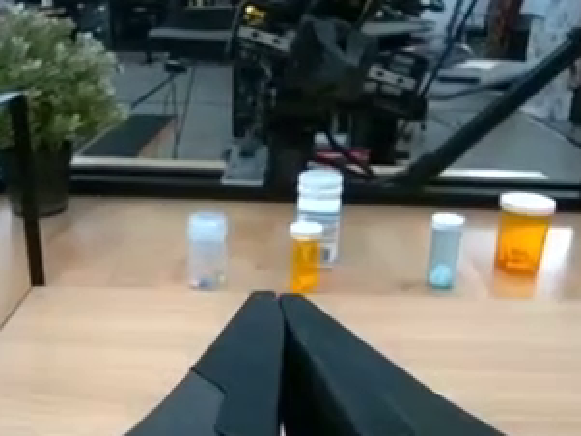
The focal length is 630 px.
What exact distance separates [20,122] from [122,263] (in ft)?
0.718

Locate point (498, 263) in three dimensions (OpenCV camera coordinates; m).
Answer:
(0.193, 0.042, 0.610)

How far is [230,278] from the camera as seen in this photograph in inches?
21.98

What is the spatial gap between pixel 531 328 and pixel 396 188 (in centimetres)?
37.6

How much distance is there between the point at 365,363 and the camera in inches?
3.12

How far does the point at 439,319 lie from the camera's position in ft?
1.359

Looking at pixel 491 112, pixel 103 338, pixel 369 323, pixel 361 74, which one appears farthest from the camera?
pixel 491 112

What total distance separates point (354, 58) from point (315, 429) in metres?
0.505

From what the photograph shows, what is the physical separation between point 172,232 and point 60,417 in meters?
0.373

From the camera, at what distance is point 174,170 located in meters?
0.805

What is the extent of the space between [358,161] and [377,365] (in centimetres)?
70.4

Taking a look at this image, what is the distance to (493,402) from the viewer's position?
33.3cm

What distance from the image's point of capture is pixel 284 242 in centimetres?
64.5

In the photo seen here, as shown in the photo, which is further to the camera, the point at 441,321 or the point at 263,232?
the point at 263,232

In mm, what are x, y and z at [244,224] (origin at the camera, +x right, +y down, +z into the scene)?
(-53, 7, 688)

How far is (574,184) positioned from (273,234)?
39.3 cm

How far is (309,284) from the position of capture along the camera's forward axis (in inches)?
20.66

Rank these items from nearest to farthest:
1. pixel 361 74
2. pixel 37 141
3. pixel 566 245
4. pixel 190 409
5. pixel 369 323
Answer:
pixel 190 409
pixel 369 323
pixel 361 74
pixel 37 141
pixel 566 245

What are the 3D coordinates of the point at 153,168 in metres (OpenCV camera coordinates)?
(-0.182, -0.065, 0.812)

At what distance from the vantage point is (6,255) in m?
0.580

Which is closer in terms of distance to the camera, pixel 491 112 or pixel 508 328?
pixel 508 328

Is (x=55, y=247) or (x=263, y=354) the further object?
(x=55, y=247)

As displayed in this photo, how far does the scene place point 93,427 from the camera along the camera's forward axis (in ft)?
0.959
